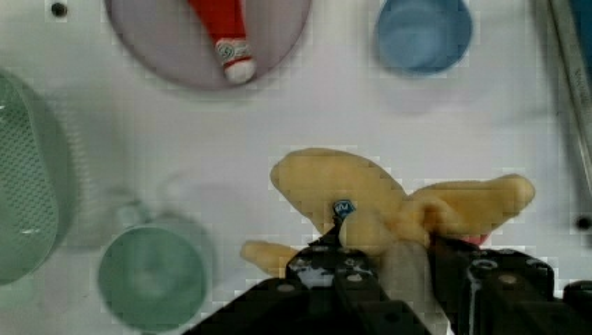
Q: The surface at (x=351, y=265): more than 9.2 centimeters from the lens or not? True or false?
A: True.
Q: Work out how far the surface at (x=171, y=254) is from the camera's viewpoint. (in cm) Use a full sentence.
A: The distance from the camera to the surface at (x=171, y=254) is 53.3 centimeters.
Q: Depth estimate for the surface at (x=101, y=194), please. (in cm) Use a full sentence.
A: The depth of the surface at (x=101, y=194) is 55.2 centimeters.
Q: Depth estimate for the surface at (x=425, y=236), please. (in cm) Use a full sentence.
A: In camera coordinates, the surface at (x=425, y=236) has a depth of 15.1 centimeters.
